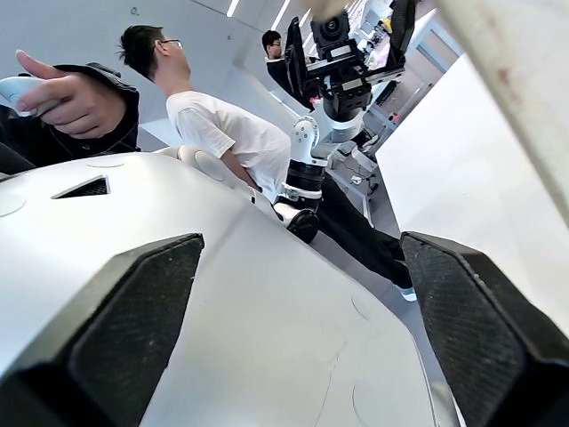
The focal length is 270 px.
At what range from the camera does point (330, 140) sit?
433 mm

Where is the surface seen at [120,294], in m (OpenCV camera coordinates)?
(-0.041, 0.016, 0.063)

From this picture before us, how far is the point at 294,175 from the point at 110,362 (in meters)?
0.443

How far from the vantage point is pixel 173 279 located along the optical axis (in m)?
0.085

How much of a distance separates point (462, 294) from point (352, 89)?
0.328m

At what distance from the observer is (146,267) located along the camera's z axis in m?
0.069

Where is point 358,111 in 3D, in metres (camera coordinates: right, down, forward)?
(0.090, -0.161, 0.379)

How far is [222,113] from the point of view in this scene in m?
0.997

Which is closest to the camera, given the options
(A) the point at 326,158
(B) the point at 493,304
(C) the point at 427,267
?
(B) the point at 493,304

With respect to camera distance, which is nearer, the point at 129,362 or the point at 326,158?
the point at 129,362

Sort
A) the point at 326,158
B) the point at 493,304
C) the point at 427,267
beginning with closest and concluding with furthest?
the point at 493,304, the point at 427,267, the point at 326,158

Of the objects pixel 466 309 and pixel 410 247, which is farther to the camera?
pixel 410 247

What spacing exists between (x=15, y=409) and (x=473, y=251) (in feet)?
0.380

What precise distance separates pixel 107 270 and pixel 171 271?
16 mm

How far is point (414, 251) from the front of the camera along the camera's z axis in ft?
0.313

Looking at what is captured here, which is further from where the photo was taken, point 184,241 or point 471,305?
point 184,241

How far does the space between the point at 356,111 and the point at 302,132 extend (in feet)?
0.328

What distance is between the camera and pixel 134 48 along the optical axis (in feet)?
3.132

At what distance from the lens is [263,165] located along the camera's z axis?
41.24 inches

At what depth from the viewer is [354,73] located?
0.327 m

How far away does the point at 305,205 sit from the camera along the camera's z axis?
0.495 m

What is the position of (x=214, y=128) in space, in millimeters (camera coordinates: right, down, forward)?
(-287, -352, 973)
